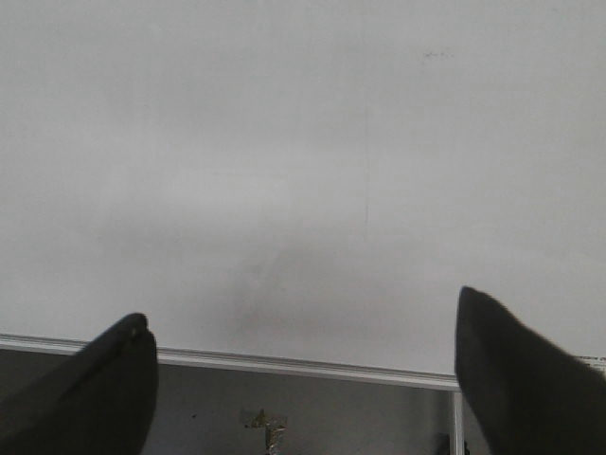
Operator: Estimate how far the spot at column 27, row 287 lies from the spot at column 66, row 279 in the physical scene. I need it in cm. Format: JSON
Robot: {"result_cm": 3.4}
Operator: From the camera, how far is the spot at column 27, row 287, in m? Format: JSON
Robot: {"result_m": 0.341}
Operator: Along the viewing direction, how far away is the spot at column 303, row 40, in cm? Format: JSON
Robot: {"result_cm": 22.3}
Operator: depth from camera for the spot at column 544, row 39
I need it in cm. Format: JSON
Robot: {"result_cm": 21.6}
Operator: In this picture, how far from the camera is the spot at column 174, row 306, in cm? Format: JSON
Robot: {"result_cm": 34.3}
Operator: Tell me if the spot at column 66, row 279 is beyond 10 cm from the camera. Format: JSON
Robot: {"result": true}
